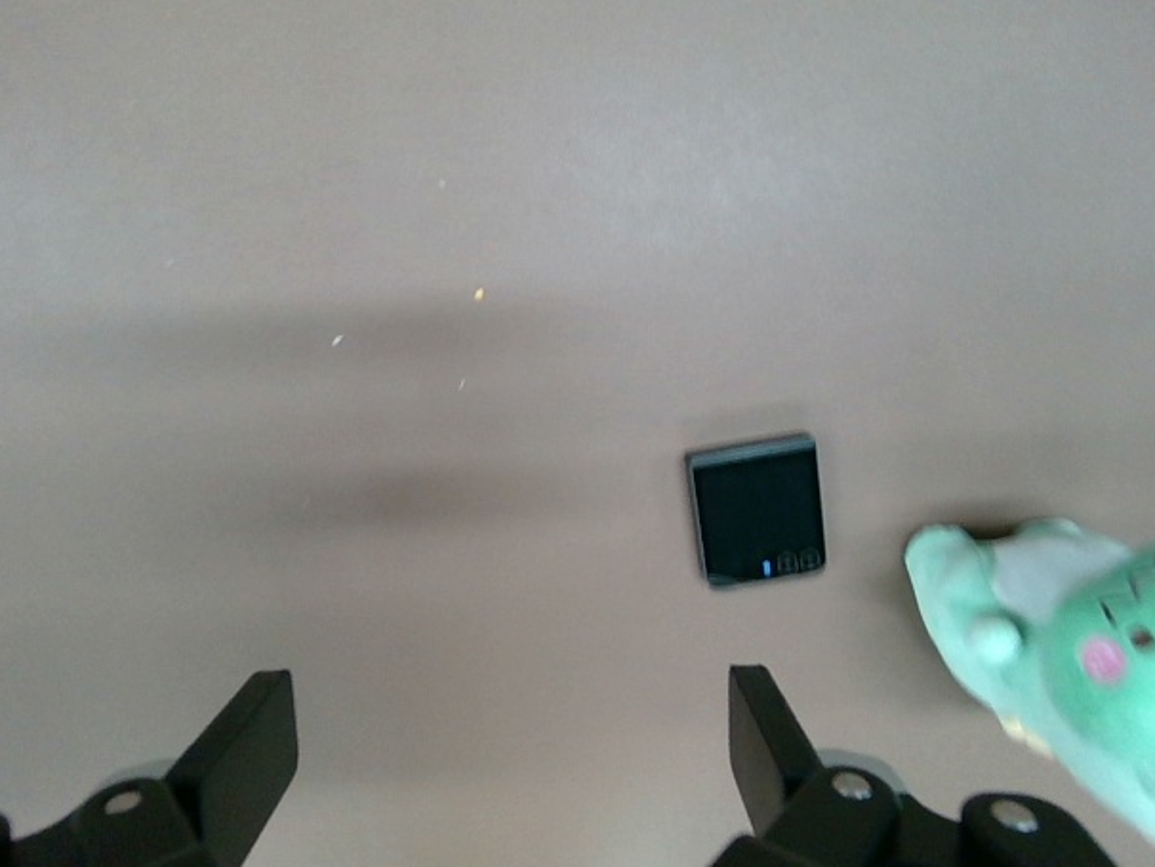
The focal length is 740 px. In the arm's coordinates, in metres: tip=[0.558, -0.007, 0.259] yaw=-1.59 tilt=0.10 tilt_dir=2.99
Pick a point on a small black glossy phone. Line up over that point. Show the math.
Small black glossy phone: at (757, 505)
Where the gripper would land: (543, 420)
Error right in the picture ≈ 0.123 m
Error up in the picture ≈ -0.051 m
Picture right, in the arm's axes = (cos(yaw), sin(yaw)) = (cos(-1.59), sin(-1.59)) = (-0.019, -1.000)
Picture up, in the arm's axes = (-sin(yaw), cos(yaw)) = (1.000, -0.019)
Move = error right × picture right + error up × picture up = 0.123 × (-0.019, -1.000) + (-0.051) × (1.000, -0.019) = (-0.053, -0.122) m
Target = tip + move = (0.558, -0.007) + (-0.053, -0.122) = (0.505, -0.129) m
Distance to move = √((-0.053)² + (-0.122)²) = 0.133 m
Already lined up (within 0.02 m)? 0.133 ≥ 0.02, so no
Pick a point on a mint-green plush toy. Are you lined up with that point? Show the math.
Mint-green plush toy: at (1045, 618)
Where the gripper would land: (543, 420)
Error right in the picture ≈ 0.231 m
Error up in the picture ≈ -0.073 m
Picture right, in the arm's axes = (cos(yaw), sin(yaw)) = (cos(-1.59), sin(-1.59)) = (-0.019, -1.000)
Picture up, in the arm's axes = (-sin(yaw), cos(yaw)) = (1.000, -0.019)
Move = error right × picture right + error up × picture up = 0.231 × (-0.019, -1.000) + (-0.073) × (1.000, -0.019) = (-0.077, -0.230) m
Target = tip + move = (0.558, -0.007) + (-0.077, -0.230) = (0.481, -0.237) m
Distance to move = √((-0.077)² + (-0.230)²) = 0.243 m
Lined up (within 0.02 m)? 0.243 ≥ 0.02, so no
